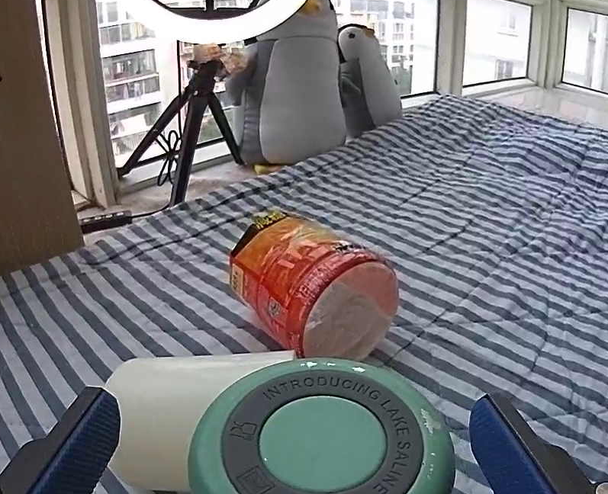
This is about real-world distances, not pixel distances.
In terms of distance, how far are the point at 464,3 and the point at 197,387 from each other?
1.140m

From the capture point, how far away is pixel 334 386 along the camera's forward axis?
0.136m

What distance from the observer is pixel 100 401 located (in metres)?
0.101

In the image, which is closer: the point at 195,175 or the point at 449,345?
the point at 449,345

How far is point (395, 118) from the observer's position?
804 mm

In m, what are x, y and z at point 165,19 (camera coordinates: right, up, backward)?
(-0.157, 0.263, -0.478)

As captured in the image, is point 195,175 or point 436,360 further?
point 195,175

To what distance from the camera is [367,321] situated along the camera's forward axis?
29.9 centimetres

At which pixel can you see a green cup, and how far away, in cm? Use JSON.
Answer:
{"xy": [320, 493], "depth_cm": 10.4}

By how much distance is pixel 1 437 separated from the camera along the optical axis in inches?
9.34

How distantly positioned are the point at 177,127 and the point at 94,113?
11.0 cm

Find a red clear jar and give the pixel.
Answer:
[312, 291]

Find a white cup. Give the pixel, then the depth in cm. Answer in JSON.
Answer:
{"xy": [171, 417], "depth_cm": 19.3}

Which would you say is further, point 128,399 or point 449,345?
point 449,345

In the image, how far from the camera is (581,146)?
62.7 centimetres

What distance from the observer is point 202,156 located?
0.680m

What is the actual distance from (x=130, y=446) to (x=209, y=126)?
52.6 centimetres

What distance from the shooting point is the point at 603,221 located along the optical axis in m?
0.484

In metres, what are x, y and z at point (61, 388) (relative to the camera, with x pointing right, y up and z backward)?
(-0.166, -0.096, -0.281)

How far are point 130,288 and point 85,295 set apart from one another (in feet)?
0.139
